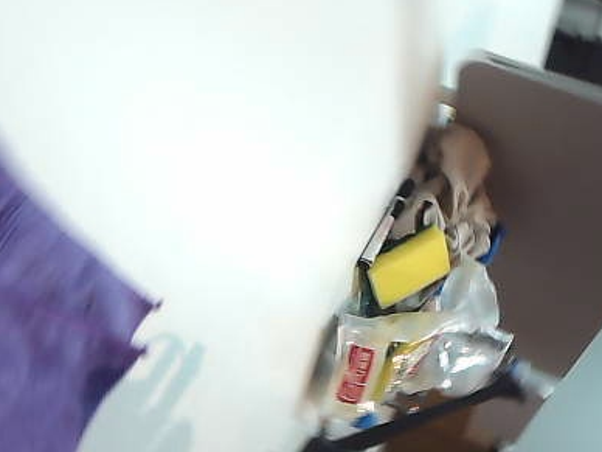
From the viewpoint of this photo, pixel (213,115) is 0.39 m away.
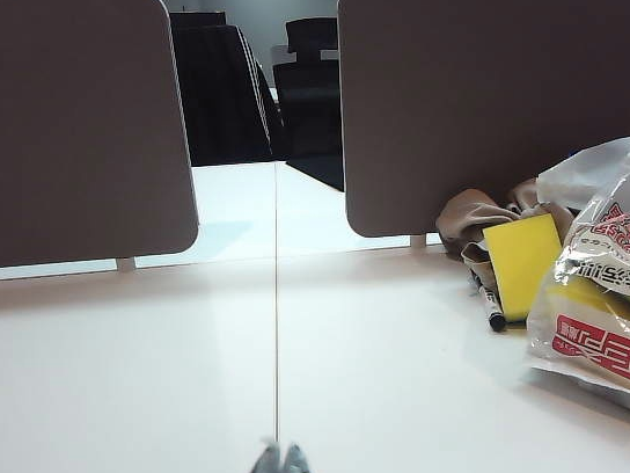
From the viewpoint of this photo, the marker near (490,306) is 0.53 m away.
